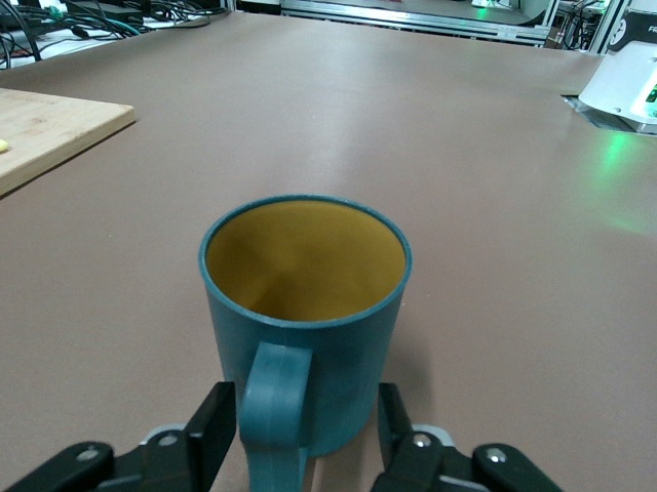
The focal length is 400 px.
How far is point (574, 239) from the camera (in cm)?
35.4
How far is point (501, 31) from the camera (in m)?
1.691
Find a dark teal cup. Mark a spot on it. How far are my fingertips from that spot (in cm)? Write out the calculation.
Where the fingertips would meet: pixel (306, 400), depth ≈ 16.4 cm
Dark teal cup: pixel (306, 272), depth ≈ 20.0 cm
Ahead = object depth - fingertip depth = 20.0 - 16.4 = 3.6 cm
Right of the fingertips ≈ -0.2 cm
Down from the fingertips ≈ -5.1 cm
Straight-line distance = √(ahead² + right² + down²) = √(3.6² + (-0.2)² + (-5.1)²) = 6.2 cm
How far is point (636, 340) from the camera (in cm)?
26.0
